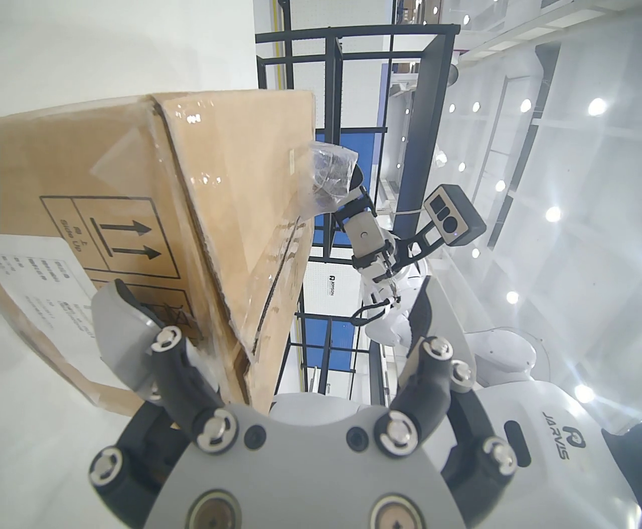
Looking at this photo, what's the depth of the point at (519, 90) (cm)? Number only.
372.2
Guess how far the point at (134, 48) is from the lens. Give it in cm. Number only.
20.5
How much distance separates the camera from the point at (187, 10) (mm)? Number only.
266
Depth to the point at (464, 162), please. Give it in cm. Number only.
504.3
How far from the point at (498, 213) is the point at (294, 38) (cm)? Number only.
521.2
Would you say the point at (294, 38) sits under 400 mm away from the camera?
No.
